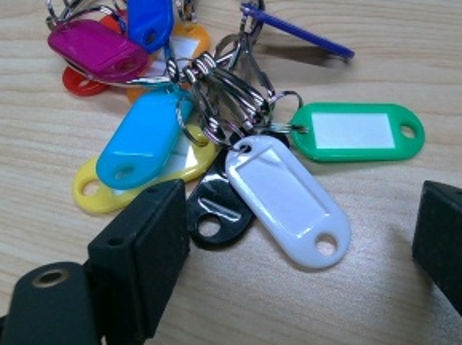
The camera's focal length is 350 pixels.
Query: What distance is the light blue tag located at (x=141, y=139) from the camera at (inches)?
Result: 4.3 inches, roughly.
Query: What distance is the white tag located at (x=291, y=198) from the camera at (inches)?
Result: 4.2 inches, roughly.
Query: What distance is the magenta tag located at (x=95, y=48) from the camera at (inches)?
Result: 5.1 inches, roughly.
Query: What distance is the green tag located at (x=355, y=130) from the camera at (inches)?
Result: 4.7 inches, roughly.
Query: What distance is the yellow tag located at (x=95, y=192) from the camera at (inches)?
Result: 4.5 inches, roughly.
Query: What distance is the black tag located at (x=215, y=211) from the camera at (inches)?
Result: 4.3 inches, roughly.
